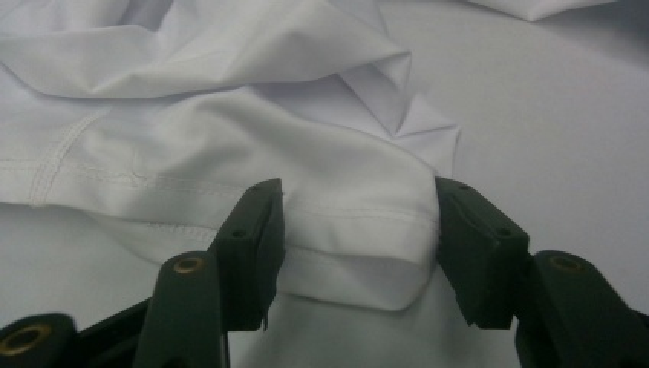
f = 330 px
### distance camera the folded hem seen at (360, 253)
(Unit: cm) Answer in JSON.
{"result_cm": 9.3}

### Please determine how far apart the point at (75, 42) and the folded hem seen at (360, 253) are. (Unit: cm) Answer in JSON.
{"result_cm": 13.5}

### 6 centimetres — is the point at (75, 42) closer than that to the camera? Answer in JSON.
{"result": false}

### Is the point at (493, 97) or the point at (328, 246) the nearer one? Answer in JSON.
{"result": "point at (328, 246)"}

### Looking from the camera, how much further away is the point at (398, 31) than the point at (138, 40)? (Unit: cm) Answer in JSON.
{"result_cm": 3.0}

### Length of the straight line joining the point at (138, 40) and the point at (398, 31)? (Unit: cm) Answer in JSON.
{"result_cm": 11.9}

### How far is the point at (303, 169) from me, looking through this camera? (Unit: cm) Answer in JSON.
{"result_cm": 10.6}

